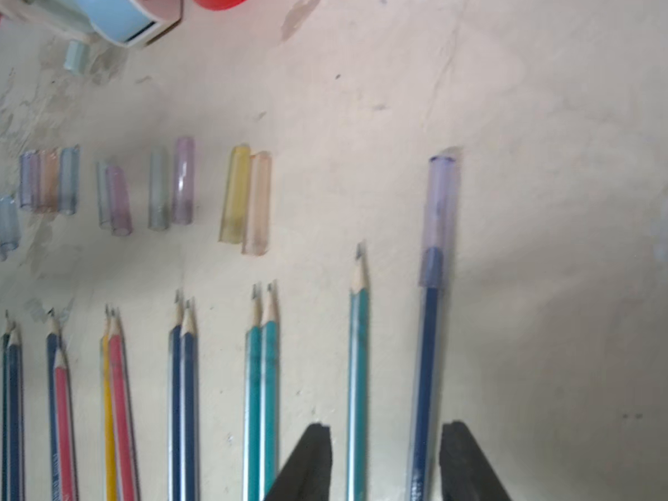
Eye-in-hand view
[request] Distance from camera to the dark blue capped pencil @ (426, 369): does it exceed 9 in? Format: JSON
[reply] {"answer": false}
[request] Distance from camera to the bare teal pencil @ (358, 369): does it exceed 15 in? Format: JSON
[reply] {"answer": false}
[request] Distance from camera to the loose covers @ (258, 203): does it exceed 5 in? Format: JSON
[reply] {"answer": true}
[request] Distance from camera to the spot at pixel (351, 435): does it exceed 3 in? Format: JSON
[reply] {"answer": true}
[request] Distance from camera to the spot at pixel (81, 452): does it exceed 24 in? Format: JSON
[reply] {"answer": false}
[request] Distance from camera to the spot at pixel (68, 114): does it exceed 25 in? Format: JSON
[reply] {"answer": false}
